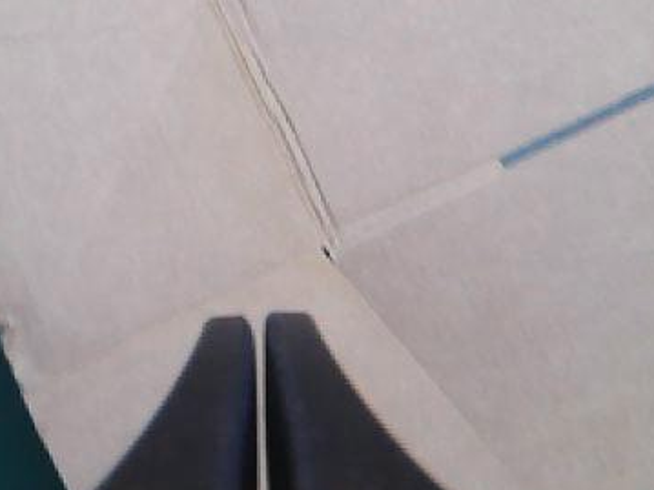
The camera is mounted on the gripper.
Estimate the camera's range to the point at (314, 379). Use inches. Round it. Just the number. 4
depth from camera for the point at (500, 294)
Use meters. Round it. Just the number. 0.28
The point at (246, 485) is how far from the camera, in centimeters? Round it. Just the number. 9
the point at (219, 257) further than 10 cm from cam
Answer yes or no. Yes.
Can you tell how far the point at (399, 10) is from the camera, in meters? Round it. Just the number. 0.28
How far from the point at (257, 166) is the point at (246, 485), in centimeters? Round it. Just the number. 19
